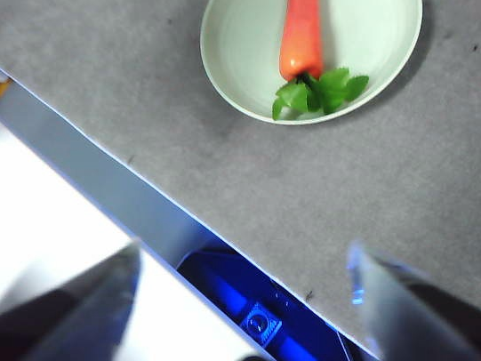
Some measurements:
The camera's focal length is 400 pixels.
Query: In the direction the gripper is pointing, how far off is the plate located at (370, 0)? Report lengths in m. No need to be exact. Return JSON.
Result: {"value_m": 0.29}
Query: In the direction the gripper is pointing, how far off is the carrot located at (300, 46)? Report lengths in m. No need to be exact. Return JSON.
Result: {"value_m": 0.24}
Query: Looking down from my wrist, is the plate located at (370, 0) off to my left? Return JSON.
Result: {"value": false}
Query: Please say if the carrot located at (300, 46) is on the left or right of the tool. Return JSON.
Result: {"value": "right"}
